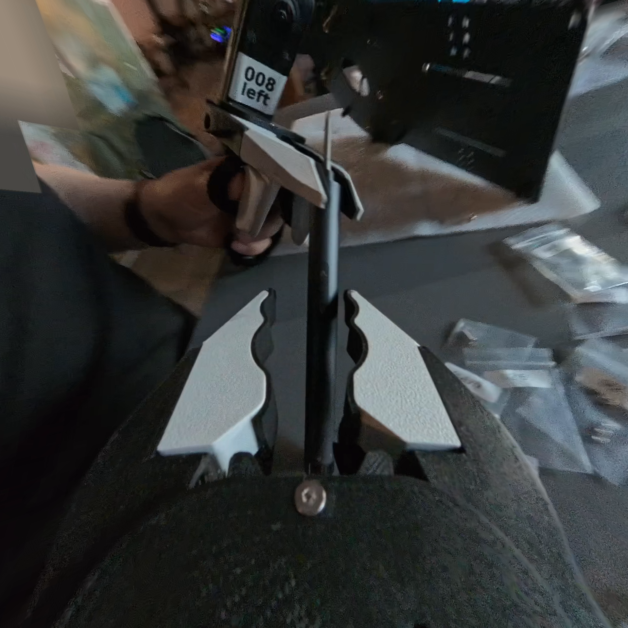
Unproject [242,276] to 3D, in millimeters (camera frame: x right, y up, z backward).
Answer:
(-72, 38, -263)

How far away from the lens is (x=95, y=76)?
2.333 m

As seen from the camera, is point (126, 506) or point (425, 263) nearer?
point (126, 506)

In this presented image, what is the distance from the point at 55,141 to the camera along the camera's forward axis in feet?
6.445

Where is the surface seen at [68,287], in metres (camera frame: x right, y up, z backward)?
(-0.172, 0.019, -0.184)

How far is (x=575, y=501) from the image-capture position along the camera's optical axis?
115 mm

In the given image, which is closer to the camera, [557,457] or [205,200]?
[557,457]

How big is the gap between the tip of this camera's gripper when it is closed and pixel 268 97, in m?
0.176

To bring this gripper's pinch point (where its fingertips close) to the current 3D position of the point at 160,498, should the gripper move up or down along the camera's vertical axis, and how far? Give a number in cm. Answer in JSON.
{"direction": "down", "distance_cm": 5.1}

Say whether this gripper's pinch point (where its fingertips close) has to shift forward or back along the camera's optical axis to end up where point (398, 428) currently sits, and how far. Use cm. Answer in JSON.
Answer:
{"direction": "back", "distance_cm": 8.7}

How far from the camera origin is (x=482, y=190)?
0.765ft

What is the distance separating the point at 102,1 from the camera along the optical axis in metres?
2.457

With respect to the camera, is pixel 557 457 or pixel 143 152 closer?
pixel 557 457

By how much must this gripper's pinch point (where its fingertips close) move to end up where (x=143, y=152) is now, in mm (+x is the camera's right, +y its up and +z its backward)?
(-863, 805, -1185)

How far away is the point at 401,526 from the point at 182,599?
0.036 meters

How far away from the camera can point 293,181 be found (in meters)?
0.128

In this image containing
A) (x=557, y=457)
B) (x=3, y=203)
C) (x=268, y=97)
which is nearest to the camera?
(x=557, y=457)

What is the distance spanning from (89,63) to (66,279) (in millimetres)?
3492

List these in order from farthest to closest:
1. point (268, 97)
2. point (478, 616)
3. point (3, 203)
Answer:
1. point (268, 97)
2. point (3, 203)
3. point (478, 616)

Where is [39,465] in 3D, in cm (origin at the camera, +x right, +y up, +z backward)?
(-16.1, -8.9, -15.5)

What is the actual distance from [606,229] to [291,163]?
223 millimetres

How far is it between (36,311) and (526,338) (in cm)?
29.6

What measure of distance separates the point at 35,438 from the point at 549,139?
0.352m

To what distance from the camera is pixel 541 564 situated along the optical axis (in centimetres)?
4.5

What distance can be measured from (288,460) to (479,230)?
22.2 centimetres

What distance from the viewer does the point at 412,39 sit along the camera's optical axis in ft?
0.596

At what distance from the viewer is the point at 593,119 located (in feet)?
0.822
